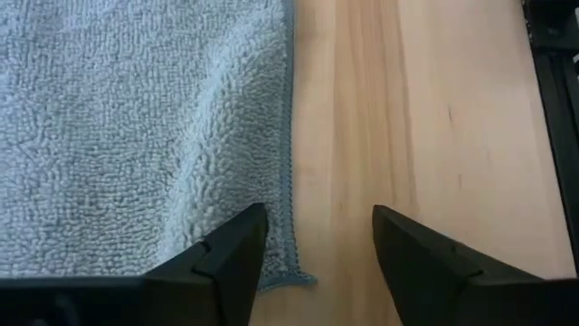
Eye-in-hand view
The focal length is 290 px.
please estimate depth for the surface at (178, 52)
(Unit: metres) Around 0.116 metres
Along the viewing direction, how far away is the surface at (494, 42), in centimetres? Around 13.0 centimetres
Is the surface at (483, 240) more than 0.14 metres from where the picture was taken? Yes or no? No
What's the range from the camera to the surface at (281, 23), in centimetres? Around 11.5 centimetres
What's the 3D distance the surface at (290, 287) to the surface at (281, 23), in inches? Around 3.9 inches
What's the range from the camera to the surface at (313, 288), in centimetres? Around 9.9 centimetres
